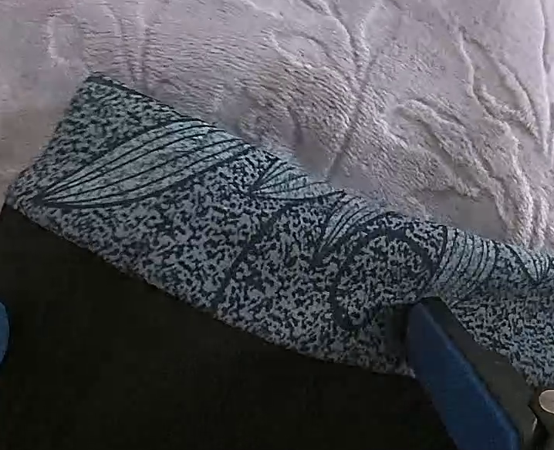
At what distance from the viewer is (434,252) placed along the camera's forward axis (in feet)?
0.367

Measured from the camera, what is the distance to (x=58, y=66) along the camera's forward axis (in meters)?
0.133

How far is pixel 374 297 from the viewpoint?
0.359ft

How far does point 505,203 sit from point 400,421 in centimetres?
7.3

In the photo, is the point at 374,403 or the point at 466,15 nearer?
the point at 374,403

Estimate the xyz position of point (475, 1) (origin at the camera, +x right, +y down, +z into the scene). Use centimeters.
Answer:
(7.9, -8.1, 15.6)

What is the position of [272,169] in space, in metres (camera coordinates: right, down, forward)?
(-0.001, -0.014, 0.119)

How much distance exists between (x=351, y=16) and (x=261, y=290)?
9.8 cm

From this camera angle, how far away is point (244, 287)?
4.26 inches

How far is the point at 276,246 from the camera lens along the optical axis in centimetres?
11.0

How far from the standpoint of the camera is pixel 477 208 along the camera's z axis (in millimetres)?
134

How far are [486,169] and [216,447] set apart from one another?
0.110 metres

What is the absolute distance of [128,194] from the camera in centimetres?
11.4

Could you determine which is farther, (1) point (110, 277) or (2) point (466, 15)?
(2) point (466, 15)

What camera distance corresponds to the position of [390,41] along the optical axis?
14.7cm

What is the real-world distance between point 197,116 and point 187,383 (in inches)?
2.88

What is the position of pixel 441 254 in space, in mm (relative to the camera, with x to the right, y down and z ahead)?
(41, 8, 112)

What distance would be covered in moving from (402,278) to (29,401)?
0.096 m

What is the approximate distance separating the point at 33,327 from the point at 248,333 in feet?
0.173

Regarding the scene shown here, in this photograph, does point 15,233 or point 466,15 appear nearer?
point 15,233

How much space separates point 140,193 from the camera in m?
0.114
